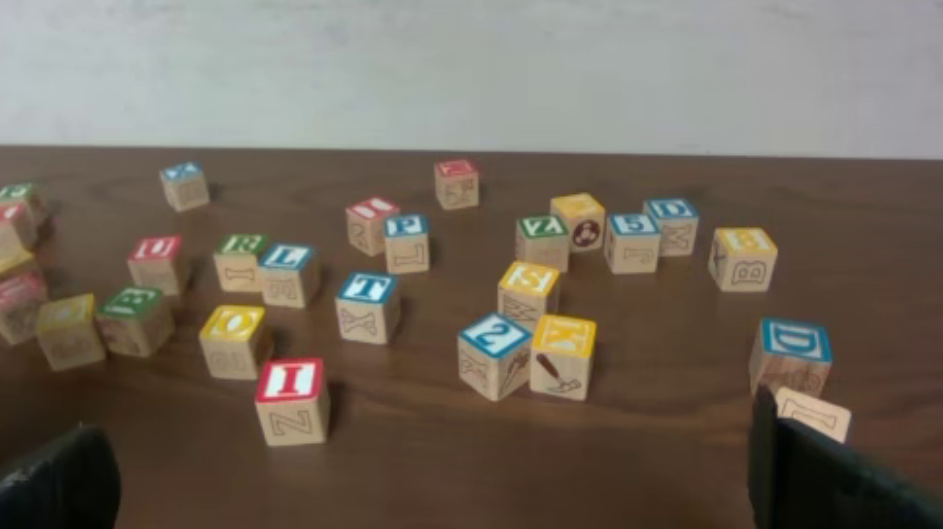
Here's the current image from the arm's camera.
### Would the red-lettered block at 156,259 be cut away before the middle if you cropped the photo bit by bit from its left side?
A: yes
B: no
A

### If a flashlight at the J-marked block at 494,343 were aimed straight at the wooden cube at 290,401, which way across the photo would its beam point, left or right?
A: right
B: left
B

### Counting sideways only, which of the J-marked block at 494,343 or the wooden cube at 290,401 sits farther from the right side of the frame?
A: the J-marked block
B: the wooden cube
B

### When handing tools across in bottom-to-top image order, which of the wooden cube at 290,401 or the red-lettered block at 156,259 passes over last?
A: the red-lettered block
B: the wooden cube
A

